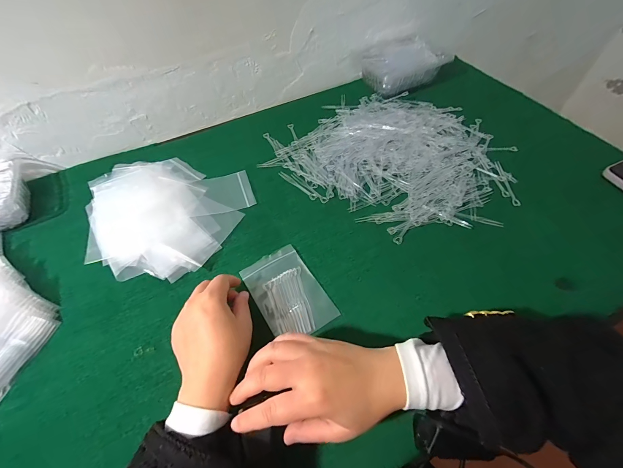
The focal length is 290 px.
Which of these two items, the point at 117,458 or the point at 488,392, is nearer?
the point at 488,392

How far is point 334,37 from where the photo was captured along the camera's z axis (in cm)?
57.9

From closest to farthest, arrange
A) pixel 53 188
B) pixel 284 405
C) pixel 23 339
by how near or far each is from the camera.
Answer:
pixel 284 405 → pixel 23 339 → pixel 53 188

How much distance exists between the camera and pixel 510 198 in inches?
17.56

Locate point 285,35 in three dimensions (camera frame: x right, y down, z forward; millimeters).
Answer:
(-47, -357, 526)

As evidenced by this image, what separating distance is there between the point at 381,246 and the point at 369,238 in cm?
2.1

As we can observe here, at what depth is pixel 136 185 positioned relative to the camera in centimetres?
46.1

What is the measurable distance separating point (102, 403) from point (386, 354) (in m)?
0.308

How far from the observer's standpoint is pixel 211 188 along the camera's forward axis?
47.9 centimetres

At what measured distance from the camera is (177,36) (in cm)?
46.0

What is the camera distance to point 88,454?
29.1 cm

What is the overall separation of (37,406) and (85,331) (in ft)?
0.268

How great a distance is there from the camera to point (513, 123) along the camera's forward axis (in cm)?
61.3

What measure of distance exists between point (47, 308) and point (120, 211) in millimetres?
149

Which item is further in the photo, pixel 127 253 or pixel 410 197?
pixel 410 197

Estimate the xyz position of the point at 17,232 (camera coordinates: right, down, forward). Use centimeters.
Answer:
(-44.3, -0.3, 44.1)

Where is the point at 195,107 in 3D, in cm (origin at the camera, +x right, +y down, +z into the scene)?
(-21.8, -23.9, 55.1)

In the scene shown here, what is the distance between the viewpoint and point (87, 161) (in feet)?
1.743

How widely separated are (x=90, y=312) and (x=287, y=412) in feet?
1.004

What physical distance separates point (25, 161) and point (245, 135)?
0.355 metres

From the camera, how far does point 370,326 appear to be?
34.7 centimetres

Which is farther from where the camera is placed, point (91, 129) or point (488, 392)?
point (91, 129)

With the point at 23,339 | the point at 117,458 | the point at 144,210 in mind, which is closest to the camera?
the point at 117,458
